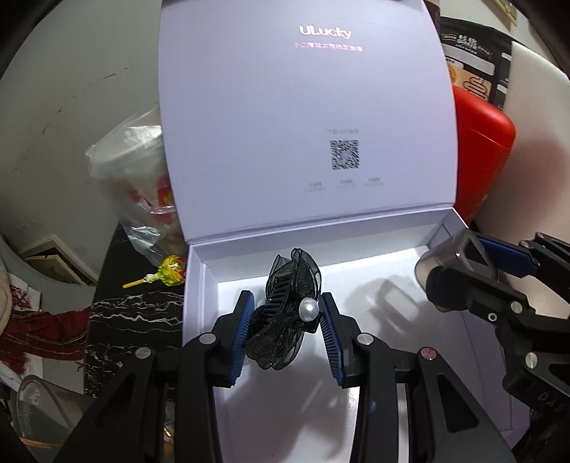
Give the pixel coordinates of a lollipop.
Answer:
[171, 272]

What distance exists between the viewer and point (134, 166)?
0.372 feet

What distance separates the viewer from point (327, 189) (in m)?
0.136

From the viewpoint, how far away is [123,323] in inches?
6.37

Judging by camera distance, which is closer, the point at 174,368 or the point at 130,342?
the point at 174,368

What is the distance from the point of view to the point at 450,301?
91 millimetres

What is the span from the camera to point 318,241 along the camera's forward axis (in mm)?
159

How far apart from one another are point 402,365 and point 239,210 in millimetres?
122

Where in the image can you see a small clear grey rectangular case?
[442, 256]

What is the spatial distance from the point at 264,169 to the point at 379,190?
3.16 inches

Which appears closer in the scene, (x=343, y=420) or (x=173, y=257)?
(x=343, y=420)

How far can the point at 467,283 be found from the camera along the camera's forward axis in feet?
0.259

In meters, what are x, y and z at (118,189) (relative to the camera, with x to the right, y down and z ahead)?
(-0.122, -0.038, 0.124)

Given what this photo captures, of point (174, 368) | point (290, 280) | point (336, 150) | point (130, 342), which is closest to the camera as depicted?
point (174, 368)

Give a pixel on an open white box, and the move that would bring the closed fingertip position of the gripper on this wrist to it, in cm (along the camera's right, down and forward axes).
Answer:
(194, 285), offset (-5.8, -0.6, 0.2)

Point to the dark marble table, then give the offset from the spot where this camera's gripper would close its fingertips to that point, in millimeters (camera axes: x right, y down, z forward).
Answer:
(135, 321), offset (-142, 42, 34)

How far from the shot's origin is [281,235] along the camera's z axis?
0.485 feet

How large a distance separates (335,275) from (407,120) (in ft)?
0.450

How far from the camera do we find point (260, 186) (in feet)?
0.430

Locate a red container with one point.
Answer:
[485, 150]

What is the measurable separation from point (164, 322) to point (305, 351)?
4.93 inches

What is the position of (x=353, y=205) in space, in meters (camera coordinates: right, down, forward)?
(0.047, -0.024, 0.143)

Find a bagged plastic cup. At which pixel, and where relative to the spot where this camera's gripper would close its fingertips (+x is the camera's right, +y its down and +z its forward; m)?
(139, 171), offset (-0.096, -0.081, -0.013)
